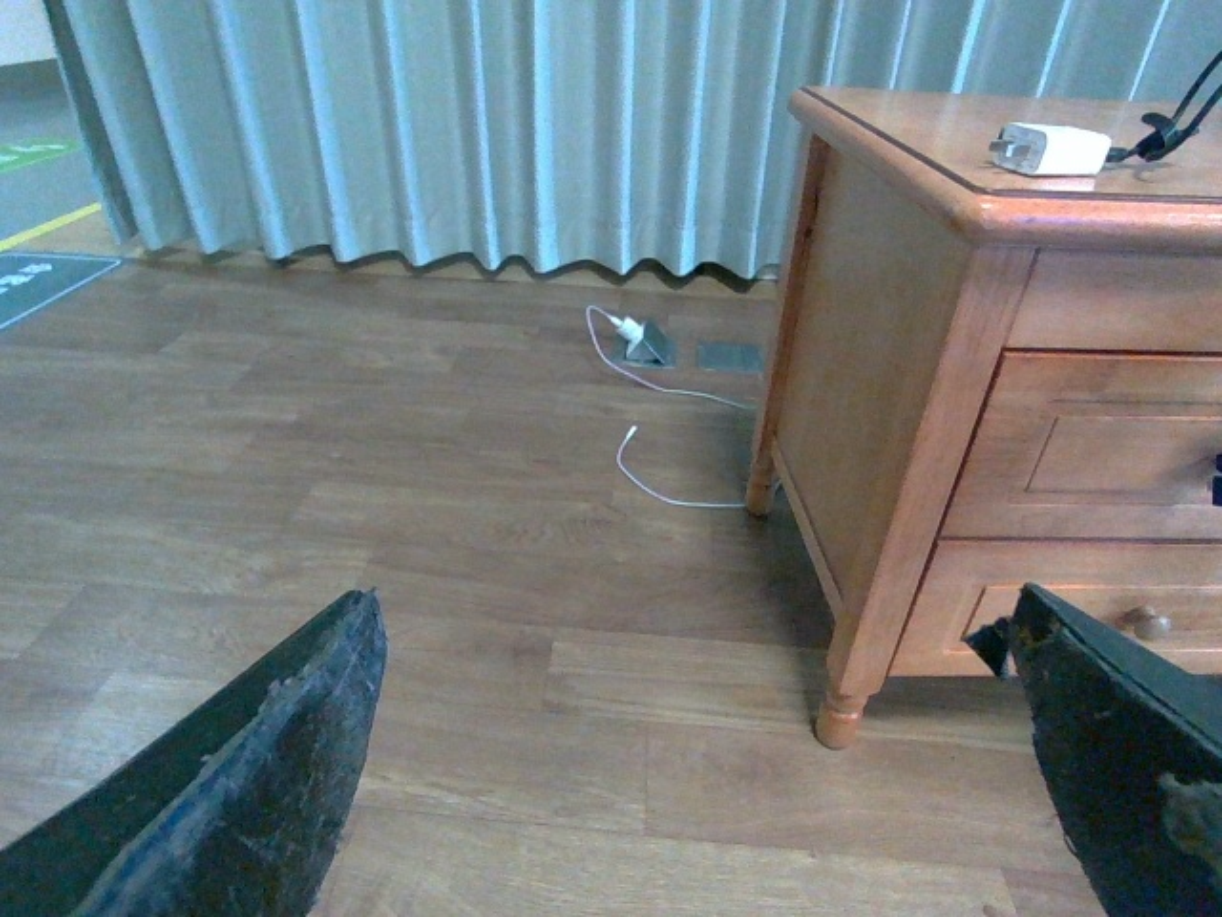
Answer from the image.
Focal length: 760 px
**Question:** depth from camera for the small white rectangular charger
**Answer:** 16.6 in

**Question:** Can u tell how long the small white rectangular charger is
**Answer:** 2.5 in

